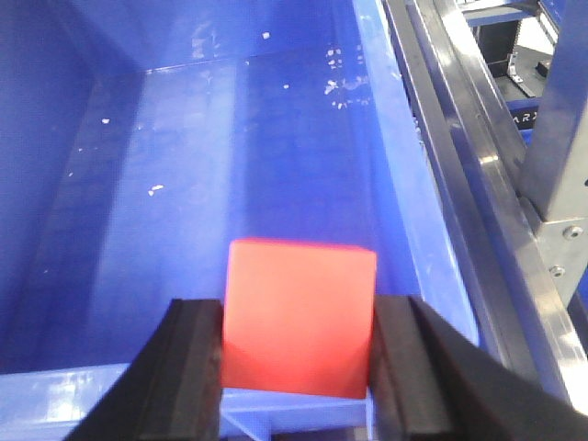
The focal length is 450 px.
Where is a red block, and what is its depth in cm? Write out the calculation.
Position in the image: (297, 326)
Edges: (292, 392), (304, 243)
Size in the image = √((304 - 292)² + (392 - 243)²) = 149 px
Real size ≈ 3.5 cm
Distance = focal length × real size / size in the image = 450 × 3.5 / 149 = 10.6 cm
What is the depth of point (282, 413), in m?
0.235
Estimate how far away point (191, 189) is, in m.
0.462
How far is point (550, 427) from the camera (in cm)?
6.0
